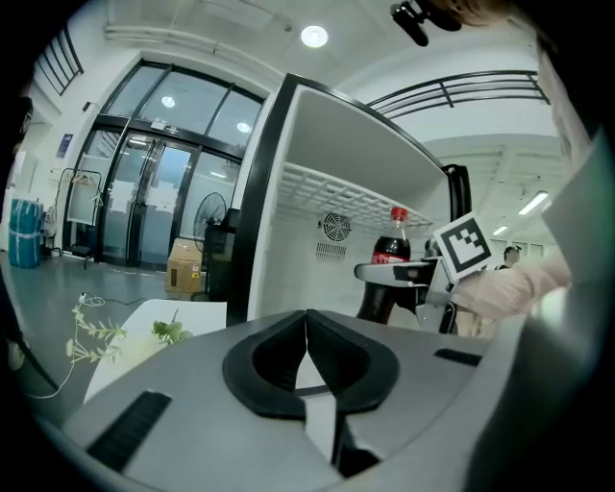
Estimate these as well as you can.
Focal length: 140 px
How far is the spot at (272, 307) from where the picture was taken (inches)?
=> About 13.3 inches.
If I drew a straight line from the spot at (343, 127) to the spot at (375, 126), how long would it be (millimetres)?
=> About 54 millimetres.
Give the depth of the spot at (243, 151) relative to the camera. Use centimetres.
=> About 266.8 centimetres.
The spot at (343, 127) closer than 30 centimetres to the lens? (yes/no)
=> Yes.
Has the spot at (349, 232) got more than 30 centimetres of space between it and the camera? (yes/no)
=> Yes.
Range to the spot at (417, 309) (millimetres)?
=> About 163 millimetres.
